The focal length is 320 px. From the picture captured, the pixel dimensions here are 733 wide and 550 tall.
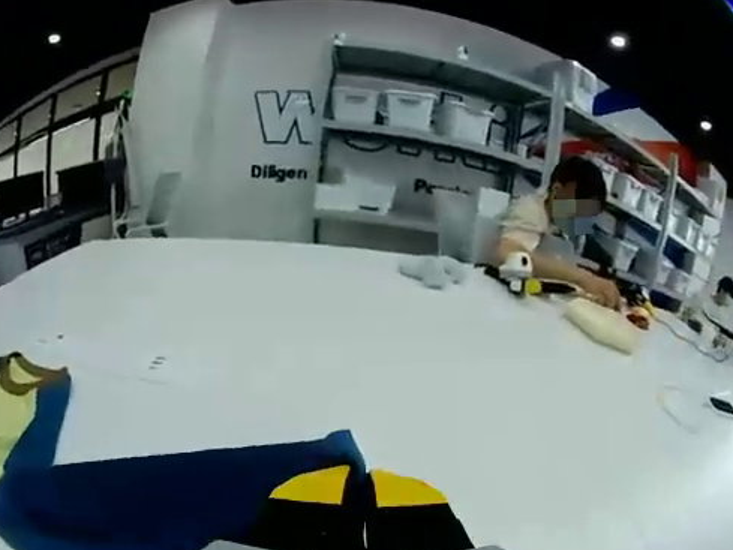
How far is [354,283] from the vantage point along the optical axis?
60.0 cm

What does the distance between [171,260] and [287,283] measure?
0.313 m

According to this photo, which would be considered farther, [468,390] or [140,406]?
[468,390]

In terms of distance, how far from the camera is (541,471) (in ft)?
0.704

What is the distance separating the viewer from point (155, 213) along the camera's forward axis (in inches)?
70.73

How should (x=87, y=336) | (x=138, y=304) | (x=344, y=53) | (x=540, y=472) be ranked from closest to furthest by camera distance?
(x=540, y=472) < (x=87, y=336) < (x=138, y=304) < (x=344, y=53)

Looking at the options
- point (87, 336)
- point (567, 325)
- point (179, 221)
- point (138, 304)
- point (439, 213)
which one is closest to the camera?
point (87, 336)

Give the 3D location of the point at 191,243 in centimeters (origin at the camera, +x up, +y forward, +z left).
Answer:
(10.0, 76.6, 47.1)

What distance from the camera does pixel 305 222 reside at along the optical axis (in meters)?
2.462

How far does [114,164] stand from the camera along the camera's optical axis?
1.755 m

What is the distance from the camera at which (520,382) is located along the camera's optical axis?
1.149 feet

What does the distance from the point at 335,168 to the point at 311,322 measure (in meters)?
1.832

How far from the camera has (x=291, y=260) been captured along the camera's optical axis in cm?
69.1

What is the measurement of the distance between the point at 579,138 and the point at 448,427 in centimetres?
310.5

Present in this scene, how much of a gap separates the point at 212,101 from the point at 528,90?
7.465 feet

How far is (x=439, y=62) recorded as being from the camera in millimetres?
1622

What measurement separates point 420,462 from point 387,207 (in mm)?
1962

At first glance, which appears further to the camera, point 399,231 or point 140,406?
point 399,231

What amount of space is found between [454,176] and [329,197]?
113.6cm

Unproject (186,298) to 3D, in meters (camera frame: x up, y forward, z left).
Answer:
(-0.030, 0.449, 0.287)

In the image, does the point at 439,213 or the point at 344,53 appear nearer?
the point at 439,213

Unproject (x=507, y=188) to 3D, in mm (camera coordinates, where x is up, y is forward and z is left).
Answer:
(764, 2427, -1181)

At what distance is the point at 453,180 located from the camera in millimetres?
2429
